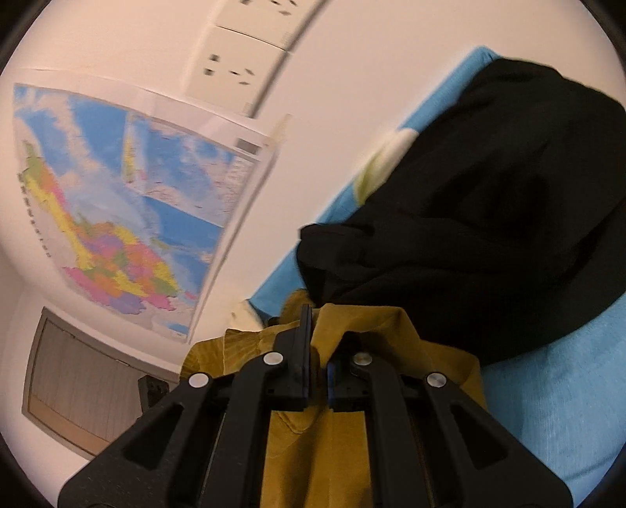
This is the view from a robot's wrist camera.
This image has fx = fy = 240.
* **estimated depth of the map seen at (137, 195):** 32.3 centimeters
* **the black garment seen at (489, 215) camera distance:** 11.1 centimeters
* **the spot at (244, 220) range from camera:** 37.5 centimeters
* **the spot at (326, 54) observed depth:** 18.6 centimeters
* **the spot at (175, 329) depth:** 79.3 centimeters
